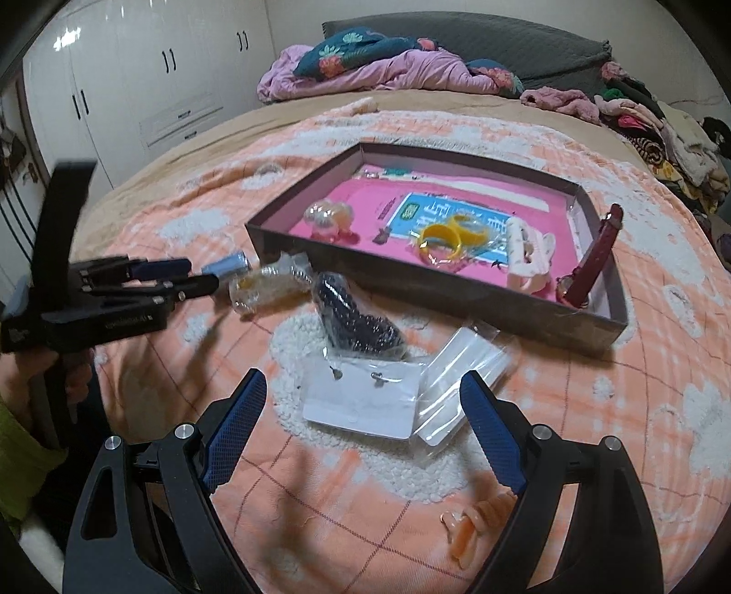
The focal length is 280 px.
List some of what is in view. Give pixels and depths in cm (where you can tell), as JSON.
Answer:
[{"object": "dark tray", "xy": [439, 293], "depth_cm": 17.5}, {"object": "flat clear sleeve", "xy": [447, 381]}, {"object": "white earring card", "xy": [366, 398], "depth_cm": 14.1}, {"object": "white clip", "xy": [526, 256], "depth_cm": 18.2}, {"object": "dark red watch", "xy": [594, 261], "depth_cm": 14.9}, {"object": "yellow ring", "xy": [443, 238]}]

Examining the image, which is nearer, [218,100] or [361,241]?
[361,241]

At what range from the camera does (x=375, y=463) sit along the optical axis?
5.29 inches

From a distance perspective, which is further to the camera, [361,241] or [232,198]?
[232,198]

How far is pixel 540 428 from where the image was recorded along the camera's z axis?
2.74 inches

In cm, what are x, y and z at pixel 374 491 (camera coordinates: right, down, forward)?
(0.6, 10.1, 12.3)

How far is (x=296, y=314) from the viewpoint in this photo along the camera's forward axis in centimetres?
20.6

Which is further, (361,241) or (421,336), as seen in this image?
(361,241)

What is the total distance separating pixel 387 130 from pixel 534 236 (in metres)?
0.44

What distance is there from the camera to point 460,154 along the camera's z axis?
0.30 m

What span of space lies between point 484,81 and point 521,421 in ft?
5.11

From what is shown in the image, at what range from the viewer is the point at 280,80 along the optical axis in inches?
46.92

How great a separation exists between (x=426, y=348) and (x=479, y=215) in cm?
16.0

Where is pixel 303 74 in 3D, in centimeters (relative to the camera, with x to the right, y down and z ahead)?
(-32.3, -122.5, 112.9)

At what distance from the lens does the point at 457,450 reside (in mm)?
134

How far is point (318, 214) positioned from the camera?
0.766 ft

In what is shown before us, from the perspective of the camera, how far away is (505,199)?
11.14 inches

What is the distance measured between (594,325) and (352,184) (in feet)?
0.98
